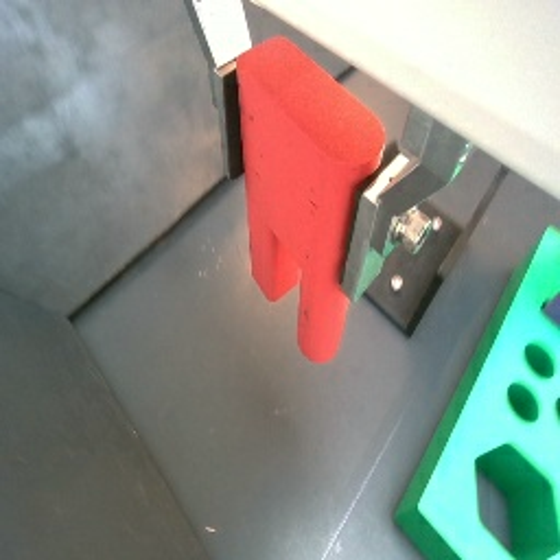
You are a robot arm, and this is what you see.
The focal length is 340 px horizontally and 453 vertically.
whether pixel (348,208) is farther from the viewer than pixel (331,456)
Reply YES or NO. NO.
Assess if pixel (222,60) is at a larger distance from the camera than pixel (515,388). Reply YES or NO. NO.
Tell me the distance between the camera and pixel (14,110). Approx. 10.9 inches.
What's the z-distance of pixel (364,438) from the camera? Approx. 10.6 inches.
